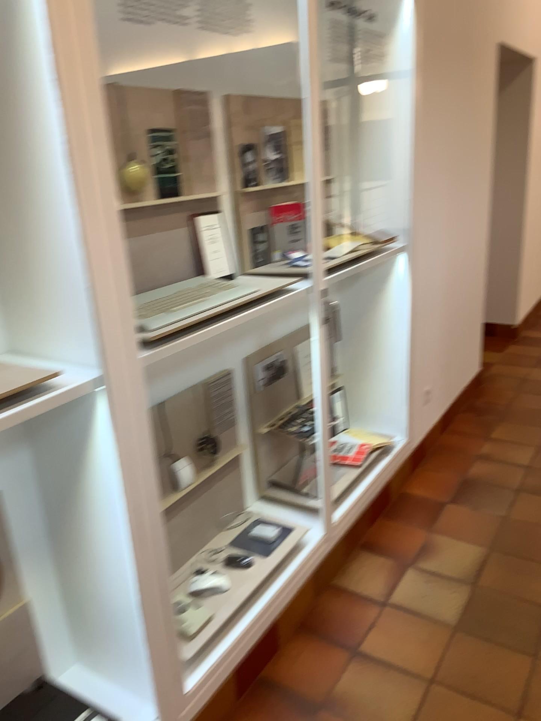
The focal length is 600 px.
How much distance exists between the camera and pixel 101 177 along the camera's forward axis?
1.15 meters

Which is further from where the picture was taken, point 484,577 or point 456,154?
point 456,154

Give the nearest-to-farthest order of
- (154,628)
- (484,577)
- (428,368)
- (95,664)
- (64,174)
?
(64,174), (154,628), (95,664), (484,577), (428,368)

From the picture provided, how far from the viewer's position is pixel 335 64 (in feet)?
8.42

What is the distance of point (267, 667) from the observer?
1921 millimetres

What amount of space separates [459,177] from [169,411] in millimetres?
1956

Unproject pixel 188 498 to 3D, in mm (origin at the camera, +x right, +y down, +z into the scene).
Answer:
(-286, 519, 2135)

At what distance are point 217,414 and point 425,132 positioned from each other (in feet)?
5.80

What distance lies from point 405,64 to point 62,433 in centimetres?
200

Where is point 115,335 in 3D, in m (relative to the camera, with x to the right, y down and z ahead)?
(-0.32, -0.04, 1.24)

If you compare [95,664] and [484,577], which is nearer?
[95,664]

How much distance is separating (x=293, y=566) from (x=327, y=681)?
396mm

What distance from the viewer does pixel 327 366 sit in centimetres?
220

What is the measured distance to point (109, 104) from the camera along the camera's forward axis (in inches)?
63.5

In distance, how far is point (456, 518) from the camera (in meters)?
2.63

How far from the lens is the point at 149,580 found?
1458mm

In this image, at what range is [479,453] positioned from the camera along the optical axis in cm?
317

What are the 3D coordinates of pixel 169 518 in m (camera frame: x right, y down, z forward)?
(-0.34, 0.56, 2.02)

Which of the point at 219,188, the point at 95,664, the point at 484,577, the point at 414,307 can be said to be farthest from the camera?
the point at 414,307

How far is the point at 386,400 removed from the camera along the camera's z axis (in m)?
2.95

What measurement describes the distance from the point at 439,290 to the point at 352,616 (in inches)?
69.0

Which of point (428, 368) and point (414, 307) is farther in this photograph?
point (428, 368)

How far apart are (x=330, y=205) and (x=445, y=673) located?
1.87 meters
